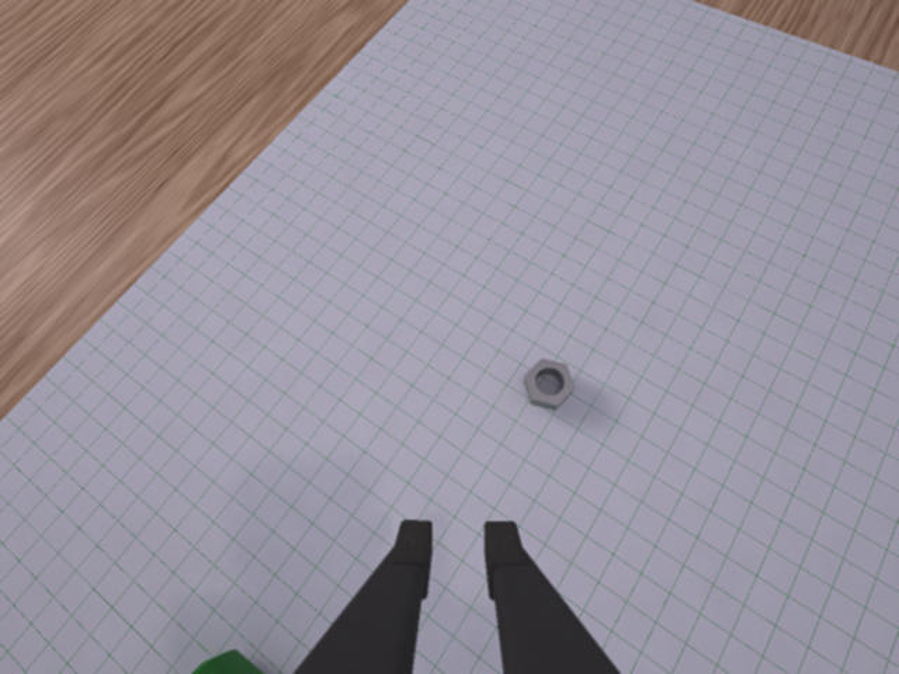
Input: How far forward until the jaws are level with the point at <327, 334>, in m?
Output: 0.127 metres.
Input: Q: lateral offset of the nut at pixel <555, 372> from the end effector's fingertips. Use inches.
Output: 1.7 inches to the right.
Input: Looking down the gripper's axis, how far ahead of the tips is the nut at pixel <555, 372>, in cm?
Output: 10.7 centimetres.
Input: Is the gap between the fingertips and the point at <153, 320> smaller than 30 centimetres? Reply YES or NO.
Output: YES.
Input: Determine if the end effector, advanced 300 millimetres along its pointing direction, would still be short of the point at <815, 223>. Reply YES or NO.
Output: NO.
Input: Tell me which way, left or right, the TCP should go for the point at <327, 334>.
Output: Left.
